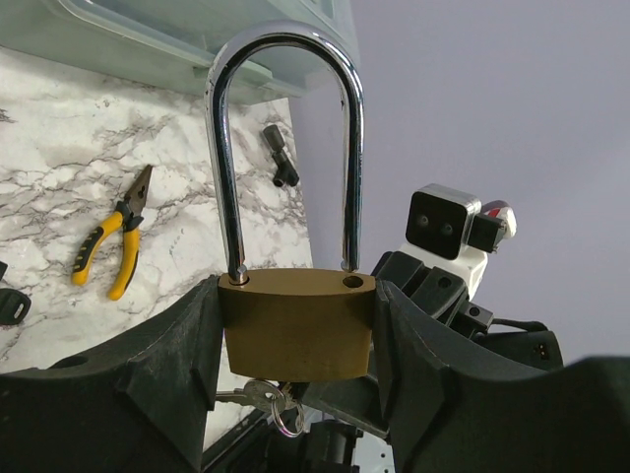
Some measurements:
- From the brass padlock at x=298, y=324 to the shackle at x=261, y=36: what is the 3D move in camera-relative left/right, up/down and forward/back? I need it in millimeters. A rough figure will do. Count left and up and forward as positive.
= 8, 81, -33
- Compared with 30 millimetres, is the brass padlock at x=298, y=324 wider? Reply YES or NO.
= YES.
